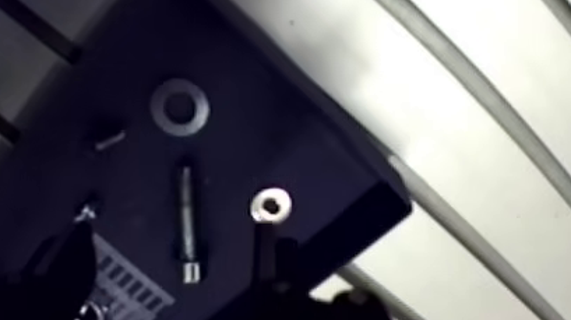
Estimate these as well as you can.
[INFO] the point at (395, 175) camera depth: 20.5 cm
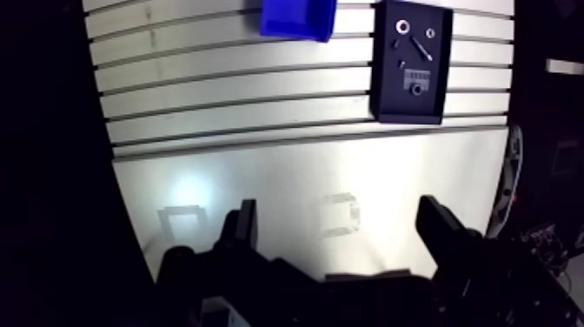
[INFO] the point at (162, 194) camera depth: 60.9 cm
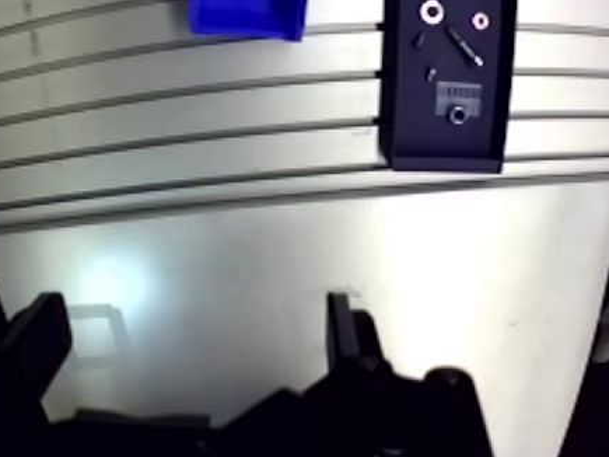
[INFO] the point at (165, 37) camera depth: 50.6 cm
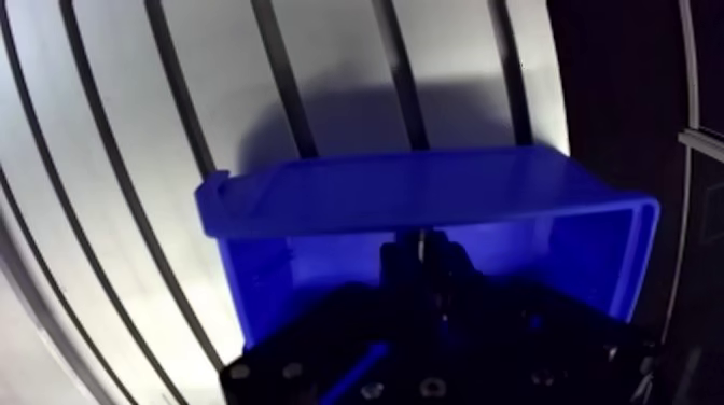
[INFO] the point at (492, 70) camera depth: 17.0 cm
